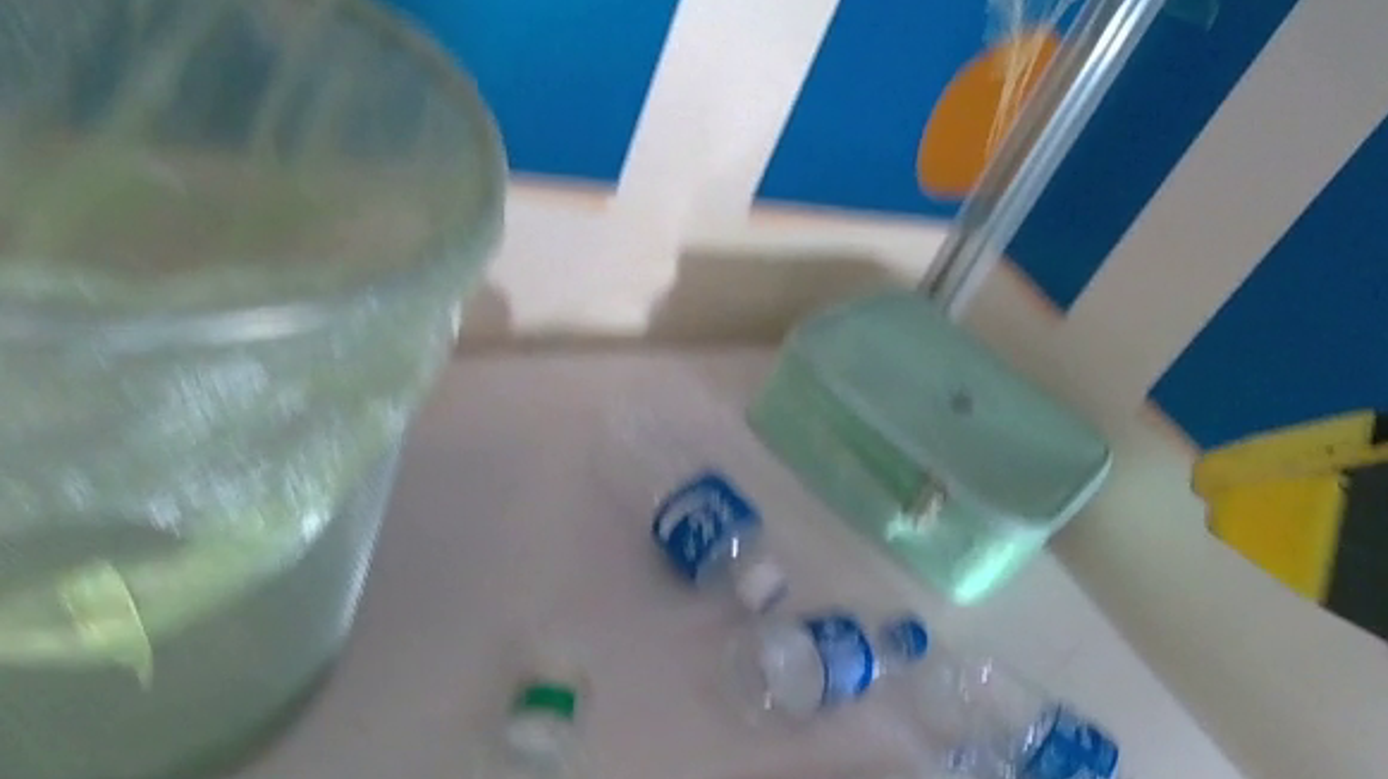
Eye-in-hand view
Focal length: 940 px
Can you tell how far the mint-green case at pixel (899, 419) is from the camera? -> 28.0 inches
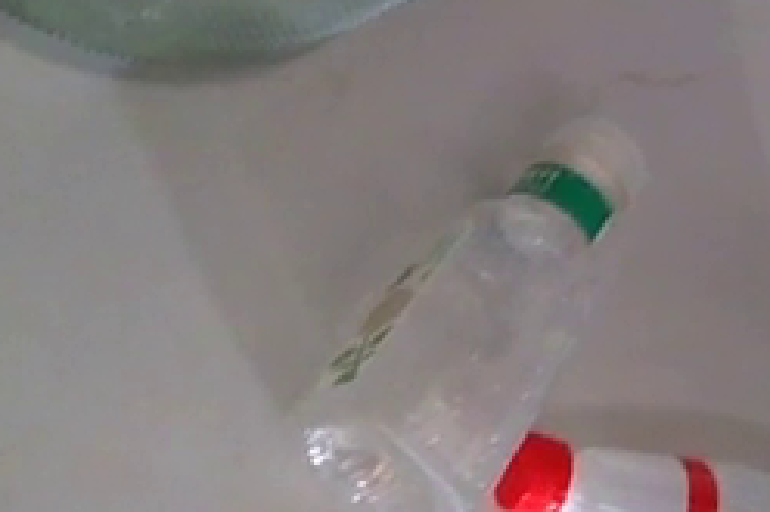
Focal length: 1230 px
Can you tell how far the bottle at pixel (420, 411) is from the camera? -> 15.2 inches
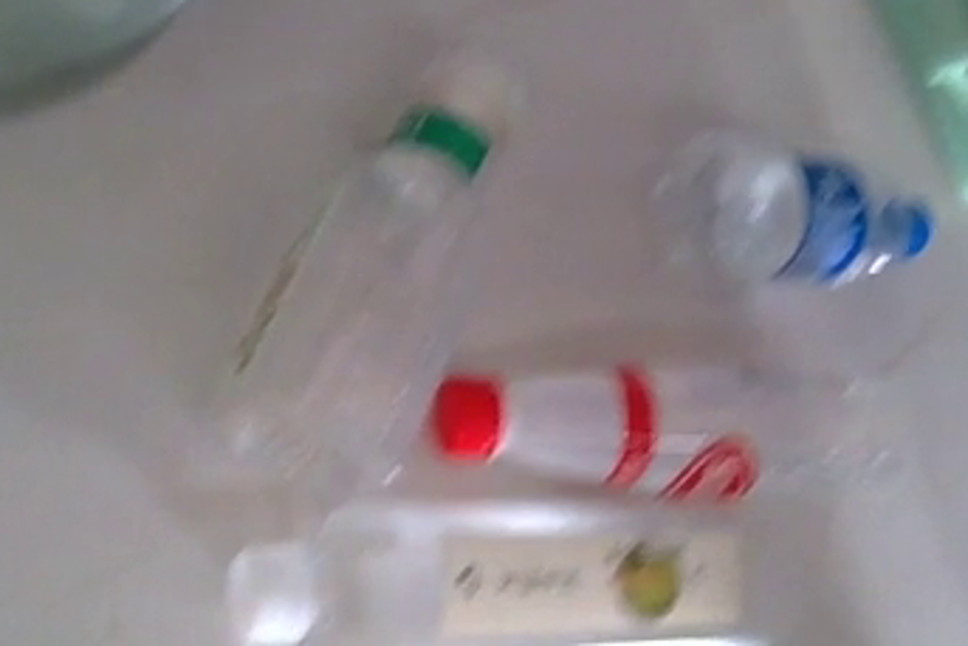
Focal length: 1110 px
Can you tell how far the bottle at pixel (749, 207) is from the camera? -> 18.1 inches
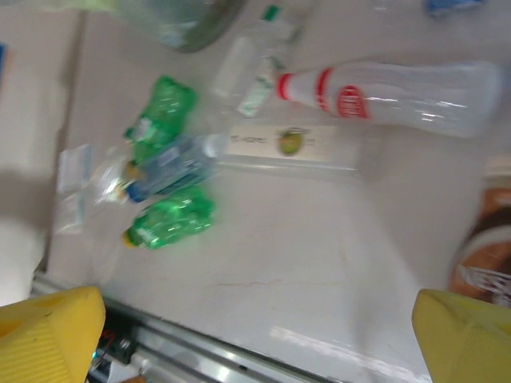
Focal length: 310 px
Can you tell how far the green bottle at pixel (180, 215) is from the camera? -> 15.4 inches
